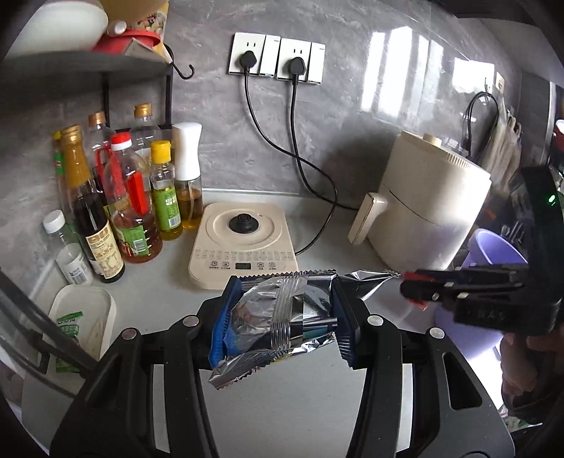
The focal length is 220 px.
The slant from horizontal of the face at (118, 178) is 77°.
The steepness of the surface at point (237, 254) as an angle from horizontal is 0°.
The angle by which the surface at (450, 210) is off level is 87°.
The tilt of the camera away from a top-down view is 55°.
